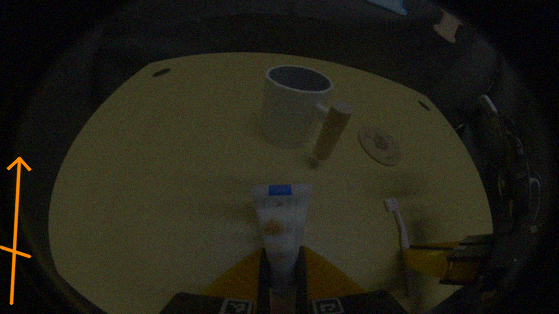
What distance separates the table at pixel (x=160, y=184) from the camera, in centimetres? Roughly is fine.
18 cm.

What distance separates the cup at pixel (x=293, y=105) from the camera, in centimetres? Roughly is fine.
19 cm.

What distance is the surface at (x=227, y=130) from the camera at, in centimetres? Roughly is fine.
25 cm.

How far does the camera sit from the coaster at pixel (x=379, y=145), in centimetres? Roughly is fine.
29 cm.

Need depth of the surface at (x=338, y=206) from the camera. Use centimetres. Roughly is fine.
20 cm.

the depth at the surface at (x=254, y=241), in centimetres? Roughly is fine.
16 cm.

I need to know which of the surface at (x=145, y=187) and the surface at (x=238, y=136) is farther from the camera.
The surface at (x=238, y=136).

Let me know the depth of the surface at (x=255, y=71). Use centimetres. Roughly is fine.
39 cm.

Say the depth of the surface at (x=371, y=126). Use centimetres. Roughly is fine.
32 cm.

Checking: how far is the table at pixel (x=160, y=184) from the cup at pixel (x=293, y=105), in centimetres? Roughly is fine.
19 cm.

